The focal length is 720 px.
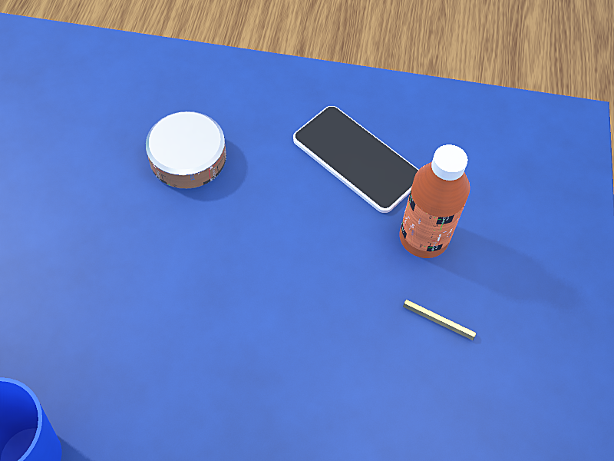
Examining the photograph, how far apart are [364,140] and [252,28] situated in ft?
3.883

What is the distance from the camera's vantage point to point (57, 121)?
2.732ft

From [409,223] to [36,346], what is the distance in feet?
1.255

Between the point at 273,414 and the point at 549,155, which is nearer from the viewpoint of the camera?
the point at 273,414

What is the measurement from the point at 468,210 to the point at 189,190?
0.304 metres

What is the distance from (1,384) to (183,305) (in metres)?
0.194

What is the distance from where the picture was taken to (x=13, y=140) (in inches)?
32.21

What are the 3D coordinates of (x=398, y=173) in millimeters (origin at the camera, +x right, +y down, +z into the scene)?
(101, -63, 800)

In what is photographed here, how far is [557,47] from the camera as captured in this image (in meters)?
1.900

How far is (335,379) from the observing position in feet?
2.262

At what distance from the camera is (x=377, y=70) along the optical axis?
34.82 inches

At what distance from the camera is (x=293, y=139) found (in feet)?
2.699

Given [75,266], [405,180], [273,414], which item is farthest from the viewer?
[405,180]

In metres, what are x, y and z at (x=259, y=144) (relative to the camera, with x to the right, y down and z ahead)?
(-0.054, -0.098, 0.825)

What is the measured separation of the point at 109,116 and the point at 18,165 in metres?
0.115

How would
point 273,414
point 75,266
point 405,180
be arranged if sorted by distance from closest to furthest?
point 273,414
point 75,266
point 405,180

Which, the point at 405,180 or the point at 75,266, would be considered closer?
the point at 75,266

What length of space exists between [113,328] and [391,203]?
314 mm

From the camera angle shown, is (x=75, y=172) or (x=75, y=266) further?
(x=75, y=172)

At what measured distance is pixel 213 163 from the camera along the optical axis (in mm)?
772

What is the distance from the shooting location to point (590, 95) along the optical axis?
1820 millimetres

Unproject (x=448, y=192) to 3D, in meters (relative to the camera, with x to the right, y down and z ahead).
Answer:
(0.129, -0.035, 0.662)

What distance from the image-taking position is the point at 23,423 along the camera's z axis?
64.4 cm
